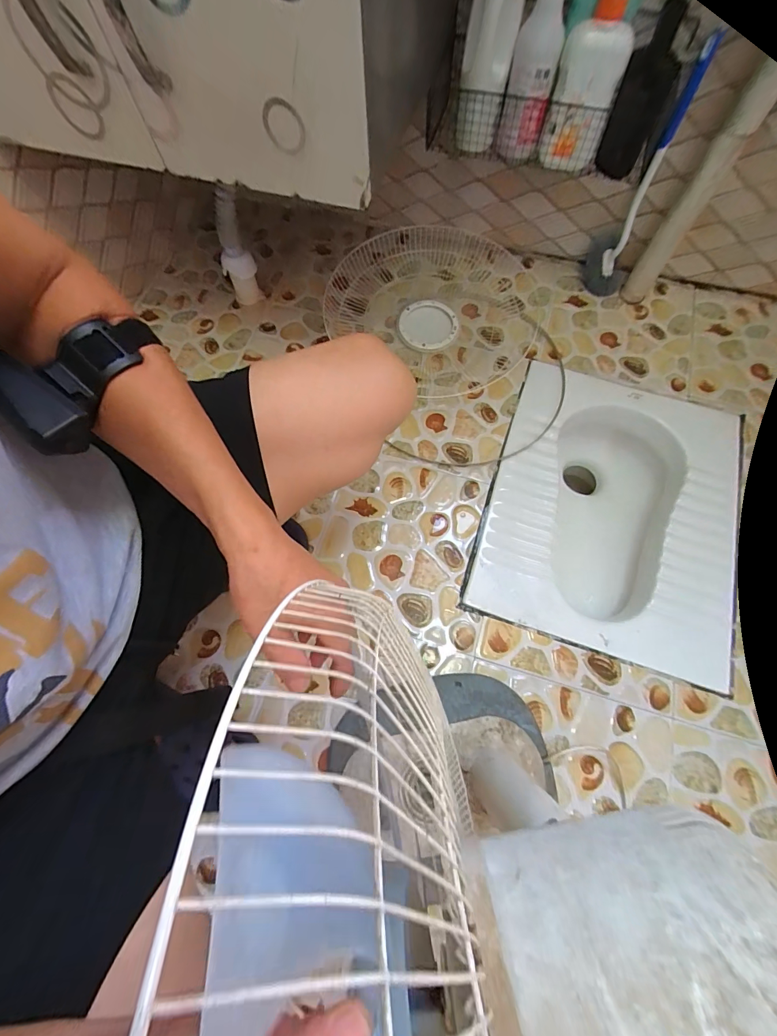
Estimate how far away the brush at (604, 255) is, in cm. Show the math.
Edge pixels: (723, 30), (590, 294)
True size across the line of sight ≈ 52.5 cm
Size in pixels = √((723 - 590)² + (294 - 30)²) = 296 px
Focal length ≈ 390 px
Depth = focal length × true size / size in pixels = 390 × 52.5 / 296 = 69.2 cm
